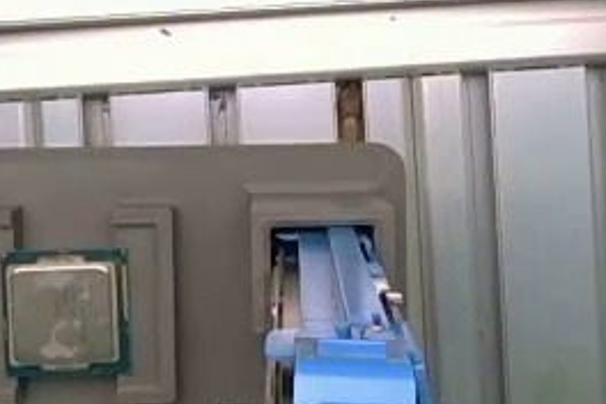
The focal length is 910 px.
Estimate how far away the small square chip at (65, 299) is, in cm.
27.1
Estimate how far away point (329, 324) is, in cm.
16.1
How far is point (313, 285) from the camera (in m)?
0.19
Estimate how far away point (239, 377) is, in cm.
28.0
